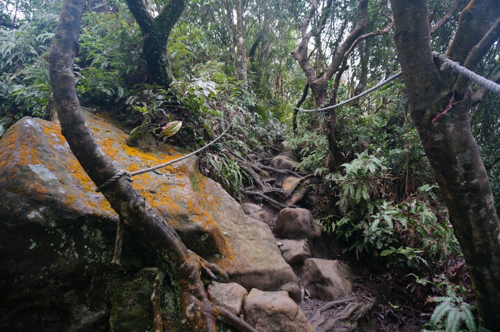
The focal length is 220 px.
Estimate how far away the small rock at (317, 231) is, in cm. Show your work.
Edge pixels: (317, 224), (313, 238)
True span: about 26.8 cm
Apparent span = sqrt((317 - 313)^2 + (238 - 224)^2) = 15 px
Depth = focal length * true span / apparent span = 220 * 26.8 / 15 = 393.1 cm
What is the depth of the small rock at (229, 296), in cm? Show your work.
Edge pixels: (208, 284), (243, 303)
True span: about 34.4 cm
Apparent span = sqrt((243 - 208)^2 + (303 - 284)^2) = 40 px
Depth = focal length * true span / apparent span = 220 * 34.4 / 40 = 189.2 cm
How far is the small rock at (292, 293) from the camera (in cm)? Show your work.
Edge pixels: (281, 285), (301, 301)
True span: about 31.6 cm
Apparent span = sqrt((301 - 281)^2 + (301 - 285)^2) = 26 px
Depth = focal length * true span / apparent span = 220 * 31.6 / 26 = 267.4 cm
